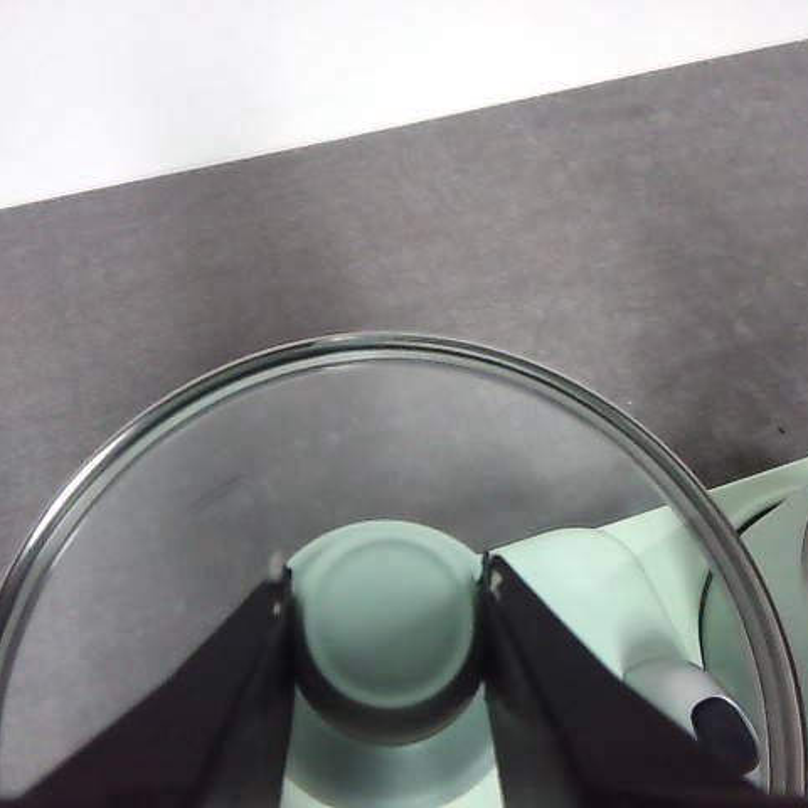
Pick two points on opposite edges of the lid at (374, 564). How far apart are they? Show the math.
Real span ≈ 15.2 cm
Edge pixels: (12, 567), (748, 561)
Apparent span = √((748 − 12)² + (567 − 561)²) = 736 px
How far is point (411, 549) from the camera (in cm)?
11.4
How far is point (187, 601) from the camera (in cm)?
38.9
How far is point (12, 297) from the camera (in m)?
0.45
